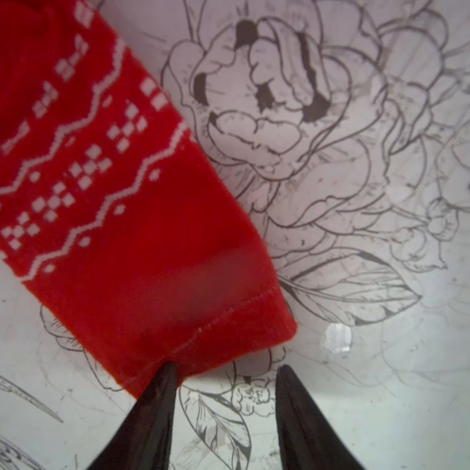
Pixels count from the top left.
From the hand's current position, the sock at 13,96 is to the left.
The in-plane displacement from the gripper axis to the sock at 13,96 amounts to 6.4 cm to the left and 8.6 cm up.
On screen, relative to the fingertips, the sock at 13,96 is higher.
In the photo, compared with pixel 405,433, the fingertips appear higher.
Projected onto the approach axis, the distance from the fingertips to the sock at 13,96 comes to 2.5 cm.
